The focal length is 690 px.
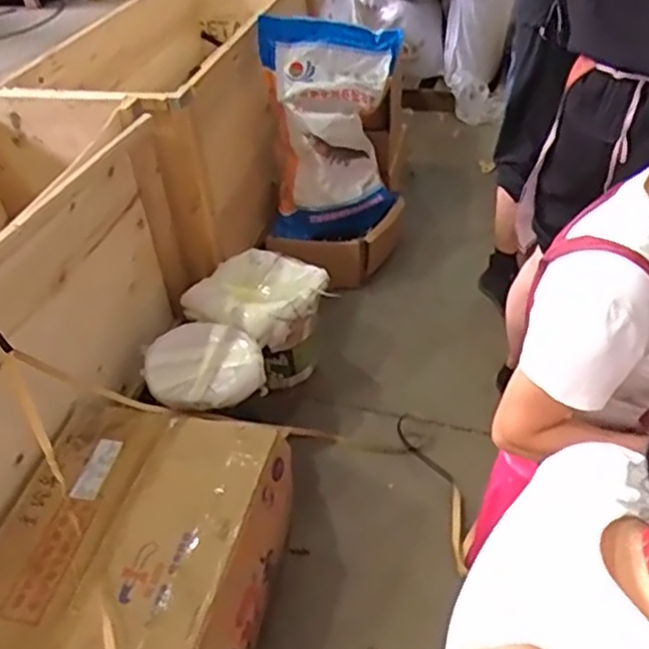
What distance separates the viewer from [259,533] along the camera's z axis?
1287 mm

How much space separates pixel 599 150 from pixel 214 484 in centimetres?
94.2

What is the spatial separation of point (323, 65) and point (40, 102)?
34.57 inches

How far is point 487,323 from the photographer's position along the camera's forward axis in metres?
2.165

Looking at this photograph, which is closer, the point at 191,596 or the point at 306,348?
the point at 191,596

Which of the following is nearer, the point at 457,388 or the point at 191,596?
the point at 191,596

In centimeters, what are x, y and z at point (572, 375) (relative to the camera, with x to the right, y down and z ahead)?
(31.2, 6.4, 86.6)

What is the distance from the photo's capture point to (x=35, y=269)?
4.235 ft

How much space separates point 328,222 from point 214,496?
3.926 feet

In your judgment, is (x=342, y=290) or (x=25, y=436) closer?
(x=25, y=436)

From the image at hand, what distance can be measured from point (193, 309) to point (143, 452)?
492mm

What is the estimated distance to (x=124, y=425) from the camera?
1459mm

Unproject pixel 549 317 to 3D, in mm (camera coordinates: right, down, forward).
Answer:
(293, -9, 899)

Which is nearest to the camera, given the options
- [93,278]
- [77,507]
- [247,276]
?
[77,507]

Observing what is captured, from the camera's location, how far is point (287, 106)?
2149 mm

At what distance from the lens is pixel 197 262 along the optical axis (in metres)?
1.977

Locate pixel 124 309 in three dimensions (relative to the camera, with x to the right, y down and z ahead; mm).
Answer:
(-513, -38, 1766)

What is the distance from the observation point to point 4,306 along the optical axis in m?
1.194

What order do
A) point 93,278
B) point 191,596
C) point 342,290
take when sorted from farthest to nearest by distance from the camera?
point 342,290 > point 93,278 > point 191,596

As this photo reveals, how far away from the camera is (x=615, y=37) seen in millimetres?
1133

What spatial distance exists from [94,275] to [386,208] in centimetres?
110.3

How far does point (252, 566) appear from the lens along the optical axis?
1254mm

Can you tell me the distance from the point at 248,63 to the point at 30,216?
1.020 meters
